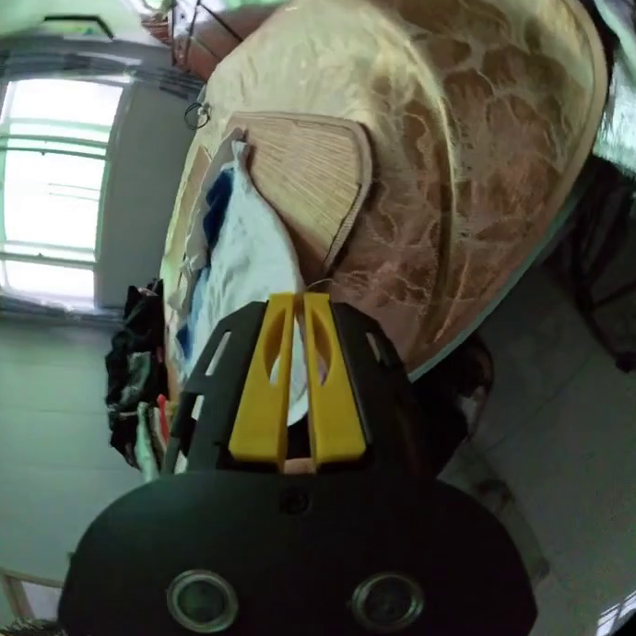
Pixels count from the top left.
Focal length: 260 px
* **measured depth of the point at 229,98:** 611 millimeters
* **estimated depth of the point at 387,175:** 179 millimeters
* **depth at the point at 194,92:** 1370 millimeters
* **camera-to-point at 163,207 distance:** 1929 millimeters
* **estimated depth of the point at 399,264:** 210 millimeters
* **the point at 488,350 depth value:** 591 millimeters
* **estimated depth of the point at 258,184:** 380 millimeters
